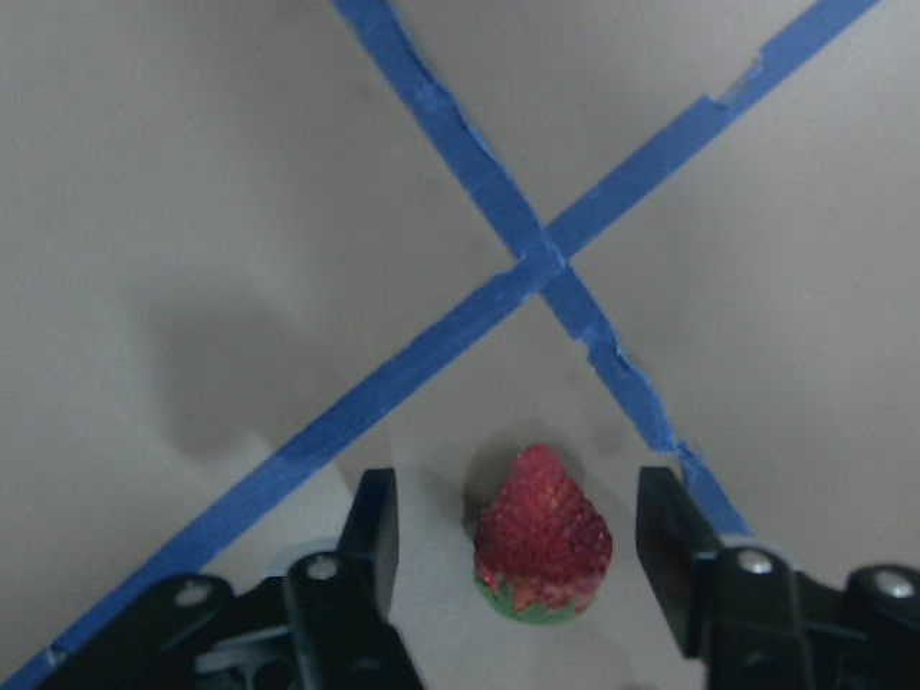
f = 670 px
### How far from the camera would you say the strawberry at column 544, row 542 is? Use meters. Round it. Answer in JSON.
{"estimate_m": 0.14}

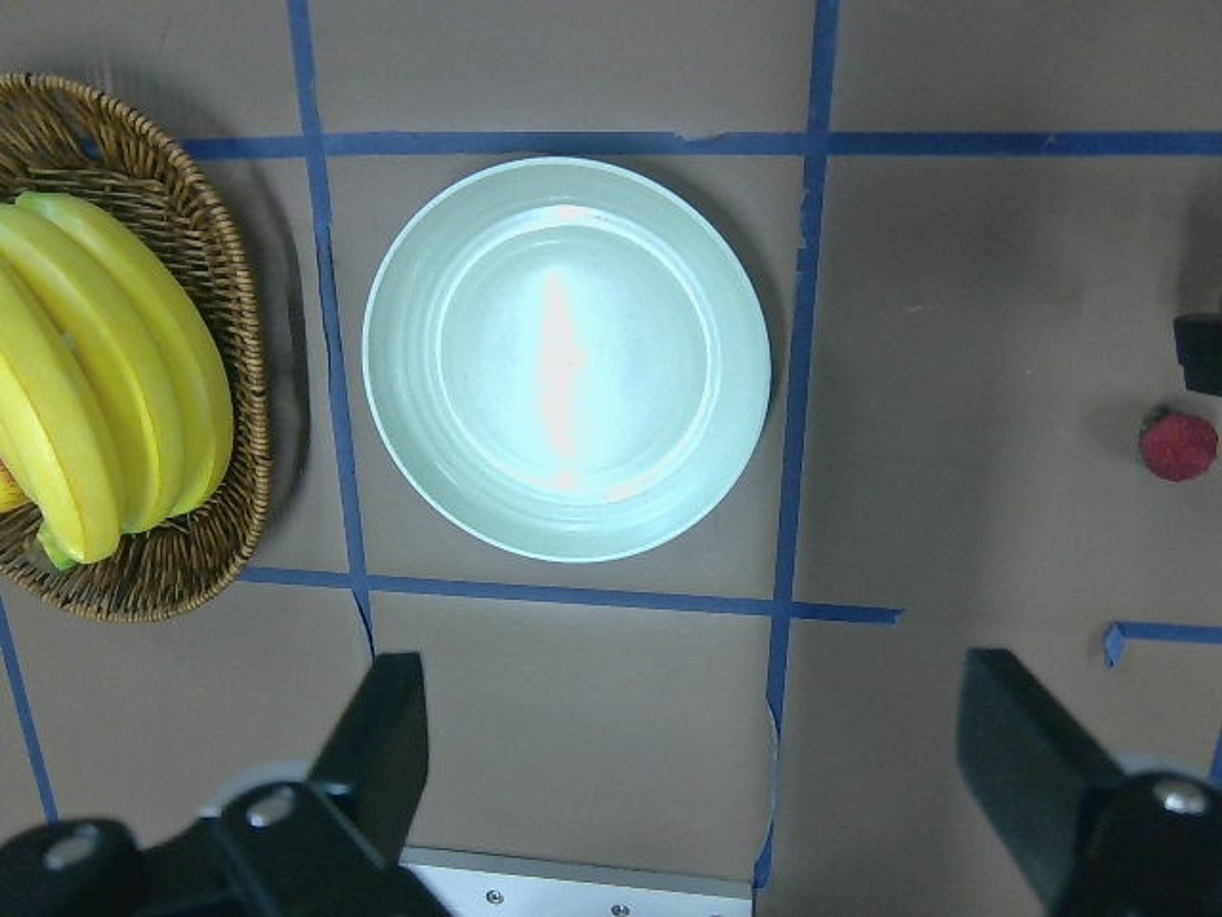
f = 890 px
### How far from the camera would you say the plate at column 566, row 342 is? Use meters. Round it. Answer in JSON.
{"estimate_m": 0.44}

